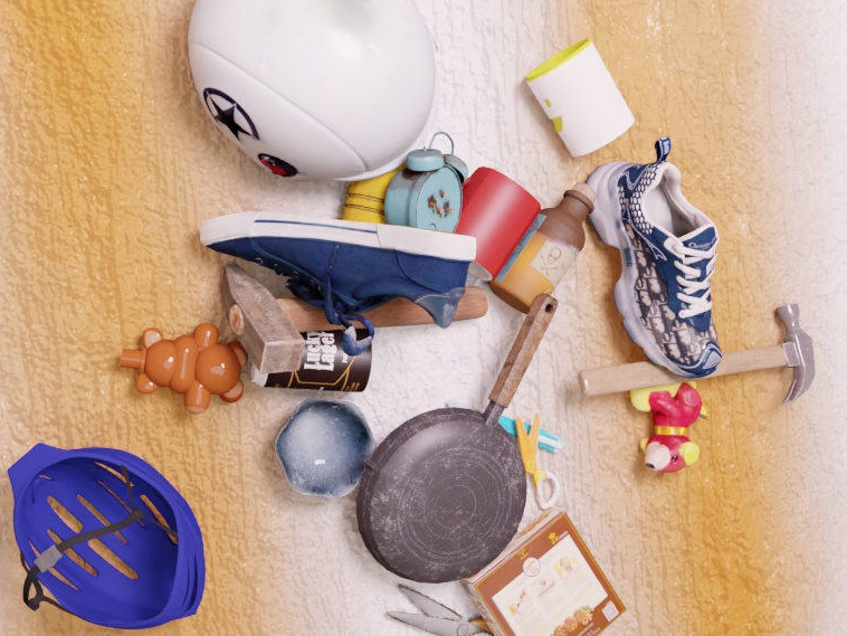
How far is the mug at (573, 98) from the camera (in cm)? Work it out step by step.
Endpoints: (555, 54), (606, 145)
Physical size ≈ 11.7 cm
Size in the image = √((606 - 555)² + (145 - 54)²) = 104 px
Focal length ≈ 1030 px
Distance = focal length × physical size / size in the image = 1030 × 11.7 / 104 = 115.9 cm
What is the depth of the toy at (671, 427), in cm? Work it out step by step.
Endpoints: (667, 385), (667, 472)
Physical size ≈ 10.4 cm
Size in the image = 472 - 385 = 87 px
Distance = focal length × physical size / size in the image = 1030 × 10.4 / 87 = 123.1 cm
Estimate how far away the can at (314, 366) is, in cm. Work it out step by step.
Endpoints: (250, 361), (370, 368)
Physical size ≈ 12.9 cm
Size in the image = √((370 - 250)² + (368 - 361)²) = 120 px
Distance = focal length × physical size / size in the image = 1030 × 12.9 / 120 = 110.7 cm
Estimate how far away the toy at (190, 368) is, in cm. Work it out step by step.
Endpoints: (119, 361), (246, 361)
Physical size ≈ 13.2 cm
Size in the image = 246 - 119 = 127 px
Distance = focal length × physical size / size in the image = 1030 × 13.2 / 127 = 107.1 cm
